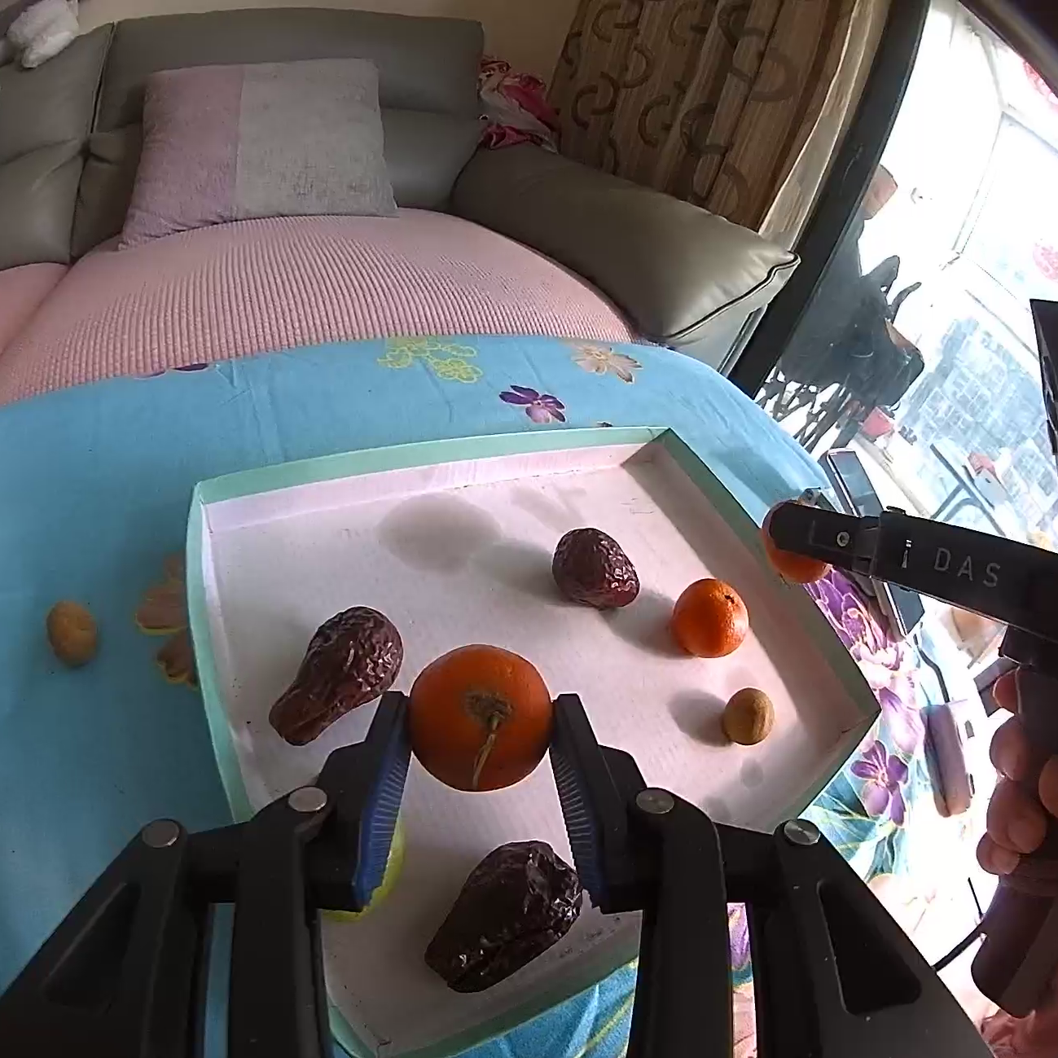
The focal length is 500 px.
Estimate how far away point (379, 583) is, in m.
0.217
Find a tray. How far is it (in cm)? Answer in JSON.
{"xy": [436, 534], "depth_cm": 24.3}
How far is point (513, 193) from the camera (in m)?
0.672
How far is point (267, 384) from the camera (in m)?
0.290
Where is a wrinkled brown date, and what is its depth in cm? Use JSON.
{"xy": [350, 667], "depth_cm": 16.1}
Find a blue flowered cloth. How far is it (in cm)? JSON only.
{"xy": [51, 516], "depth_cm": 19.3}
